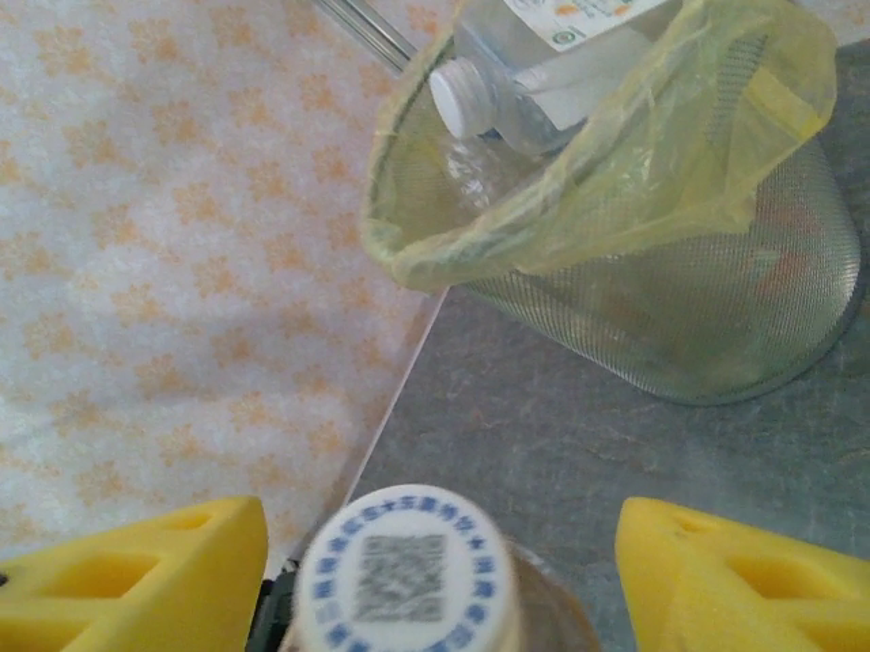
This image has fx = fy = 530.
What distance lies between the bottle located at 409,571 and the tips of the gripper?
22 millimeters
